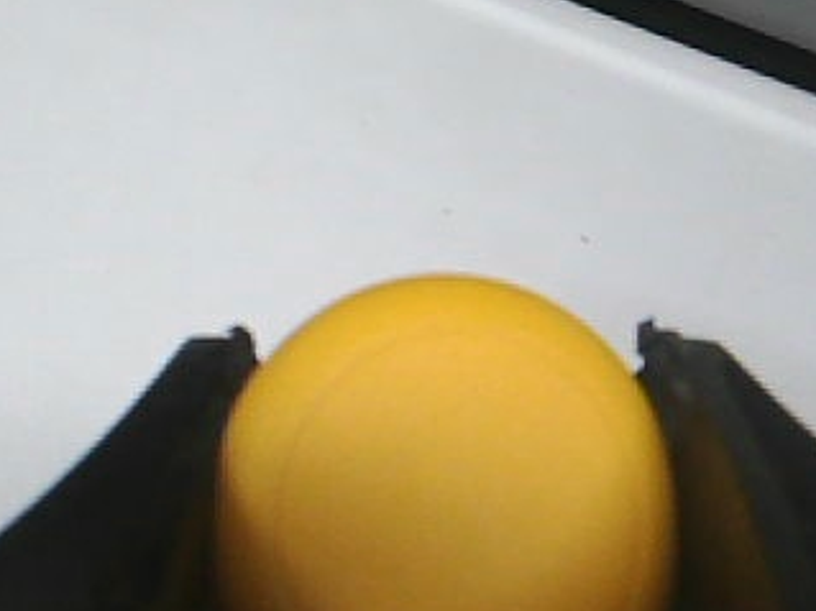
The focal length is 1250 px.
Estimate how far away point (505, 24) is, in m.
0.408
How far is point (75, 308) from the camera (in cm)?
34.8
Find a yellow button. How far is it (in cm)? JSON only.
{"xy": [446, 517], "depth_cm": 9.8}
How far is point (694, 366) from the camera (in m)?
0.109
